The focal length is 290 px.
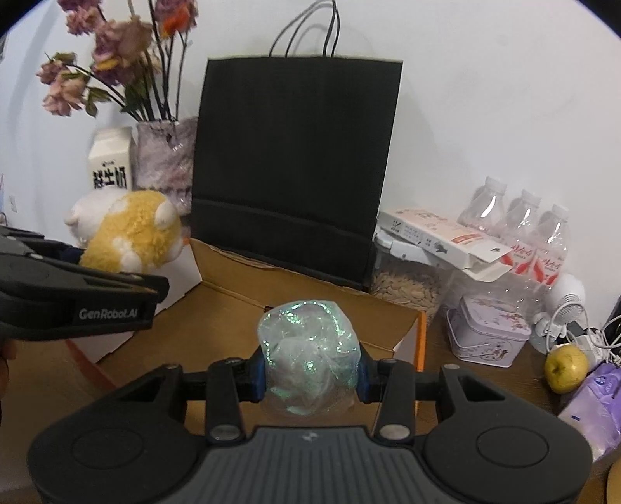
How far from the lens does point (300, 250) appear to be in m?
0.35

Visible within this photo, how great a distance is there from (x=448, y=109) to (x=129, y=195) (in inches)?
15.59

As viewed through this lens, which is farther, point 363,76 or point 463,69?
point 463,69

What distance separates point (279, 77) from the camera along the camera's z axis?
0.27m

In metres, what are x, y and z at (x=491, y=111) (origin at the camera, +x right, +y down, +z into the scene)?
(0.253, -0.239, 0.296)

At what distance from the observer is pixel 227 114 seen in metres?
0.31

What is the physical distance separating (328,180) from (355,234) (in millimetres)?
68

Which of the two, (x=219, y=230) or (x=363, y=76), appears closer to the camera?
(x=363, y=76)

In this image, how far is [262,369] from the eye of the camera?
10.5 centimetres

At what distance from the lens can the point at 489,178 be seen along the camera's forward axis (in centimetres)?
32.1

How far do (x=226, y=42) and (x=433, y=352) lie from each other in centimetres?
57.3

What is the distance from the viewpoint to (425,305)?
35.4 cm

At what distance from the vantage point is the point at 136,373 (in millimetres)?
256

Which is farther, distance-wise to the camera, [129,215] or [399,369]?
[129,215]

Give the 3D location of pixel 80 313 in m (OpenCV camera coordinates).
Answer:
(-0.082, 0.012, 0.078)

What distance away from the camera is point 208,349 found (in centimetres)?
30.8

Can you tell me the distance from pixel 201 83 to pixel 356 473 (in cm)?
54.6

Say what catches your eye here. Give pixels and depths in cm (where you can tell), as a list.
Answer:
- tin (489, 330): 30.7 cm
- plush toy (132, 233): 16.2 cm
- seed jar (408, 291): 35.4 cm
- black paper bag (295, 167): 31.2 cm
- yellow-green apple (565, 368)
